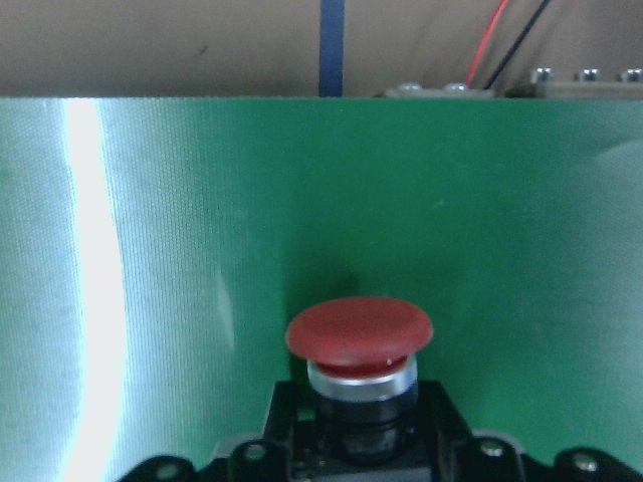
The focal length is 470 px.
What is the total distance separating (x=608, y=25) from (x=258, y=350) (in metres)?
0.20

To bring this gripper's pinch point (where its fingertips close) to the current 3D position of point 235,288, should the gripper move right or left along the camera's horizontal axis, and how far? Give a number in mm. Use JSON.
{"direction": "left", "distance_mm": 41}

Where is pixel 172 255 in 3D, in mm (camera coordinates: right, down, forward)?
(-49, 5, 150)

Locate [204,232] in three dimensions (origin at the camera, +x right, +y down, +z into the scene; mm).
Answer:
(-38, -3, 149)

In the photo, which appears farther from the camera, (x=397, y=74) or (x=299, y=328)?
(x=397, y=74)

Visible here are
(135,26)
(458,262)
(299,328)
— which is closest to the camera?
(299,328)

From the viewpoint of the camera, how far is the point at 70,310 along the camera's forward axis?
0.503ft

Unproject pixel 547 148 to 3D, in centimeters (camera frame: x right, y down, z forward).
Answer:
(6.9, -2.9, 14.5)

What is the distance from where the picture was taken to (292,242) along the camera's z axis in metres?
0.15

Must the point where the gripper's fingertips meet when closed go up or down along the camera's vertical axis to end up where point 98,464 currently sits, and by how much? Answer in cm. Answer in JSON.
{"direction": "down", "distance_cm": 2.1}

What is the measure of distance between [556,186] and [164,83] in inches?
6.44

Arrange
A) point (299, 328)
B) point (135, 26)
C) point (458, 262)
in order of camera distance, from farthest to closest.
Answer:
point (135, 26) > point (458, 262) > point (299, 328)

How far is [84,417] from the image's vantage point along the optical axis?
0.526 ft

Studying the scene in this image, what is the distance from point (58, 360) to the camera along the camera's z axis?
0.514ft

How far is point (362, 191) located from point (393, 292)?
3.5 cm

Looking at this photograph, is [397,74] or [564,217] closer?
[564,217]

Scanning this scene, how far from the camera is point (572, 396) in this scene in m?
0.16

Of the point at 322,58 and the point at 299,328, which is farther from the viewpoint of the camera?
the point at 322,58

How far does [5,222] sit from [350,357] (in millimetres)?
117

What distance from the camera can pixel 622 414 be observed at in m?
0.16

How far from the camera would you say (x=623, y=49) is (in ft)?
0.67

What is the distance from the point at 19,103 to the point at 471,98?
136 millimetres

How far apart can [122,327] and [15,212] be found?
0.162 ft

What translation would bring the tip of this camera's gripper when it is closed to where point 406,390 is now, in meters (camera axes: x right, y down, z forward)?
(0.011, -0.017, -0.033)

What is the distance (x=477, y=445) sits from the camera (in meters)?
0.11

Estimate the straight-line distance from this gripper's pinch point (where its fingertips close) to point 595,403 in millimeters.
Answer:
84

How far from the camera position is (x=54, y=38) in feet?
0.66
